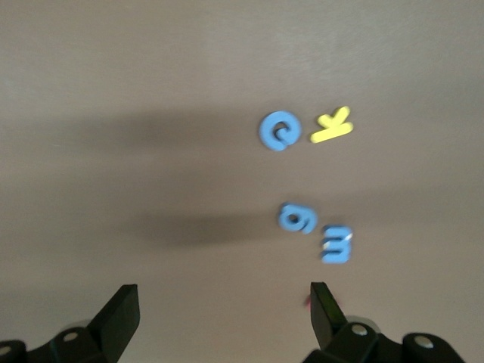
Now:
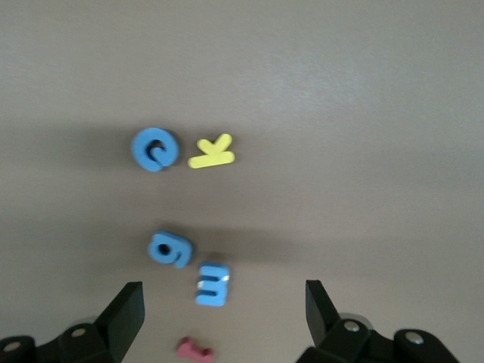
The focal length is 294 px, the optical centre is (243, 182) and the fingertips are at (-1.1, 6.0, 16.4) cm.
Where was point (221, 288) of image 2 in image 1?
[344, 246]
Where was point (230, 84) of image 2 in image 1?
[342, 59]
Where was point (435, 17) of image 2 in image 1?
out of view
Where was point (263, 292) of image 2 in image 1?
[382, 245]
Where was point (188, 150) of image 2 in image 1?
[310, 126]
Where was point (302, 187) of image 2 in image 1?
[414, 145]
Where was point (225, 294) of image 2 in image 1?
[349, 251]
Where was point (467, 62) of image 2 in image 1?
out of view
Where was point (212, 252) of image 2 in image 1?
[334, 215]
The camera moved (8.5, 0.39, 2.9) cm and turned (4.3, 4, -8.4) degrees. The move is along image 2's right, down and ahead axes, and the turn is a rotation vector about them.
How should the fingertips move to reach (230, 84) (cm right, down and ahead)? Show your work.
In image 1: (342, 59)
Lens distortion: small
Without the rotation = (342, 59) rotated by (-4.3, -4, 8.4) degrees = (332, 100)
Shift in x = 332 - 230 = 102 px
Pixels from centre = 332 - 243 = 89 px
Depth = (focal length * move right - pixels from centre * move ahead) / shift = (294 * 8.5 - 89 * 2.9) / 102 = (2499 - 258.1) / 102 = 2240.9 / 102 = 22.0 cm
Right of the camera = (x - centre x) * depth / focal length = (230 - 243) * 22.0 / 294 = -1.0 cm
Down from the camera = (y - centre y) * depth / focal length = (84 - 182) * 22.0 / 294 = -7.3 cm
From the fingertips = (right, down, depth) - fingertips = (-1.0, -7.3, 22.0) - (-1.1, 6.0, 16.4) = (0.1, -13.3, 5.6) cm
Between the fingers? no
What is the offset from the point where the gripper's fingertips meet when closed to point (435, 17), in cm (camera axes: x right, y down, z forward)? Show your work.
In image 1: out of view, so can't triangulate
Depth ≈ 20.9 cm
Right of the camera ≈ 13.9 cm
Down from the camera ≈ -11.9 cm
From the fingertips = (right, down, depth) - fingertips = (13.9, -11.9, 20.9) - (-1.1, 6.0, 16.4) = (15.0, -17.9, 4.5) cm
Between the fingers? no
